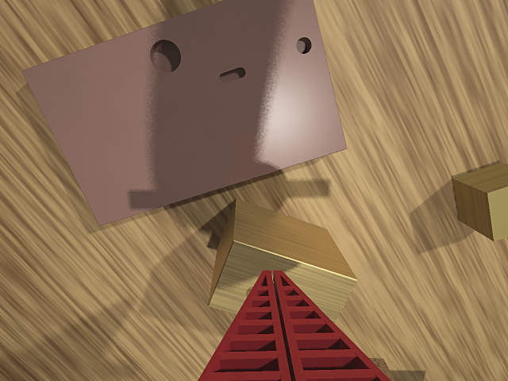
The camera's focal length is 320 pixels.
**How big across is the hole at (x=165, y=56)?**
1.8 cm

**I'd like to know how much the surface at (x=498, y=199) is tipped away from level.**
0°

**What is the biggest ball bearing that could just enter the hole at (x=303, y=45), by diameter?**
0.9 cm

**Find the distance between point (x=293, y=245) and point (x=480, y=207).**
12.8 cm

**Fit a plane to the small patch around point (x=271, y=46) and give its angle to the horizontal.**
0°

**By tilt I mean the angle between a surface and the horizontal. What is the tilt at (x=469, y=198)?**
90°

